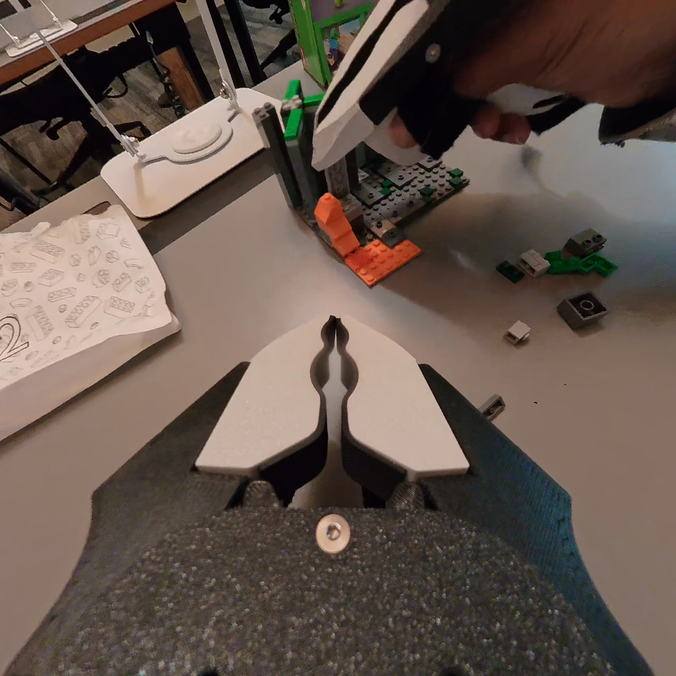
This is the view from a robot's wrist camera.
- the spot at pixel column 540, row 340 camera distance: 16.8 cm.
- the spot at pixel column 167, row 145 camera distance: 34.6 cm.
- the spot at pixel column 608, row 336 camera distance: 16.2 cm.
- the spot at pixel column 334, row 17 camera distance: 30.7 cm.
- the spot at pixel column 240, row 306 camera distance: 21.9 cm.
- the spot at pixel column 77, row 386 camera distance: 19.8 cm.
